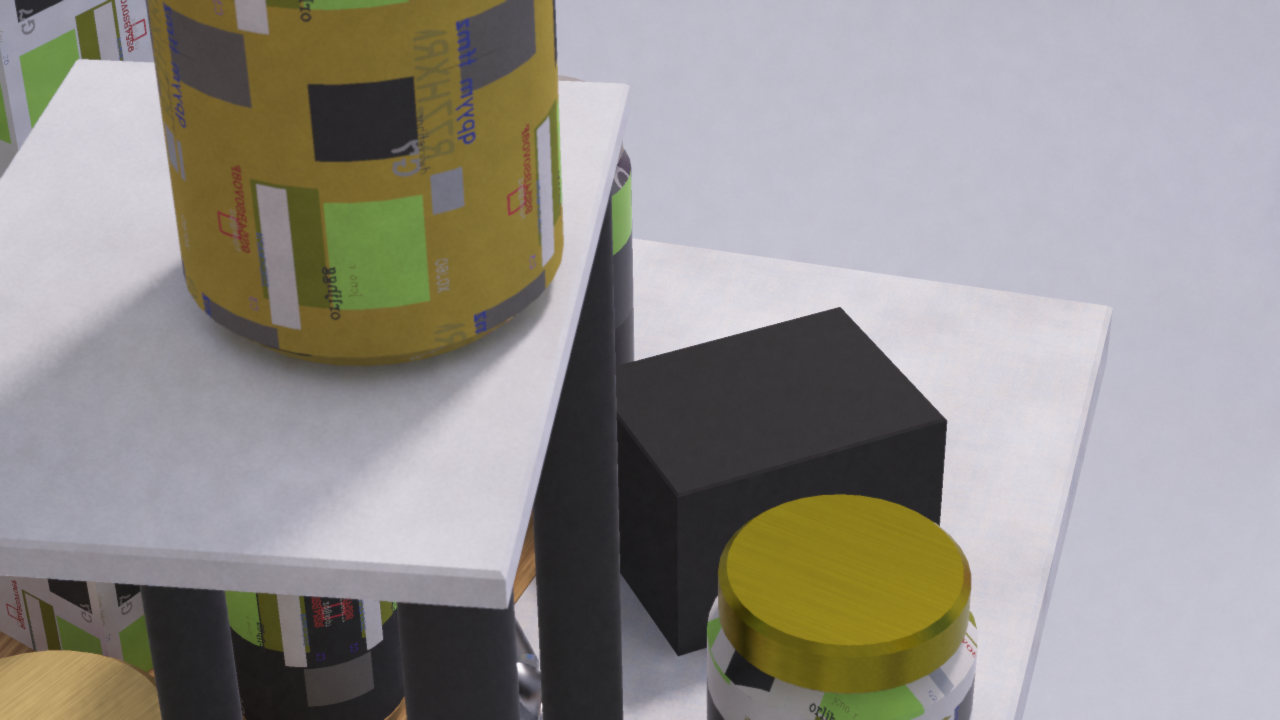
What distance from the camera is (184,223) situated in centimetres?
44.3

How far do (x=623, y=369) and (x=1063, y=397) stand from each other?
0.600 feet

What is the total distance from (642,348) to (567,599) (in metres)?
0.342

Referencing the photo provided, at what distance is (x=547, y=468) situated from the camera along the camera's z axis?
56.2 centimetres

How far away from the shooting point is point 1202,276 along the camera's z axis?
2.601m

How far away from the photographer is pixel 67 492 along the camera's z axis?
416 mm

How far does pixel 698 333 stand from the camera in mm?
926

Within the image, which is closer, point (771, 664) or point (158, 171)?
point (158, 171)

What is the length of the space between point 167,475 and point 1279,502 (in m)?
1.985

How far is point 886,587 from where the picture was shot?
1.938ft

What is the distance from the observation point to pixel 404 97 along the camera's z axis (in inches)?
16.15

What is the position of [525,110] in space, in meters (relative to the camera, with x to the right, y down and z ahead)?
(-0.020, -0.043, 0.429)

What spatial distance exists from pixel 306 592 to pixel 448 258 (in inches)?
2.55

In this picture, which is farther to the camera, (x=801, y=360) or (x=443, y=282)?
(x=801, y=360)

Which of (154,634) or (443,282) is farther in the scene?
(154,634)

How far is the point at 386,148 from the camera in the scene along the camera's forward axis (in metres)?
0.414

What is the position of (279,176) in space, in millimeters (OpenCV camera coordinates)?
(-60, -31, 418)

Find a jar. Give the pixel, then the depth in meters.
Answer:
[841,616], 0.582 meters
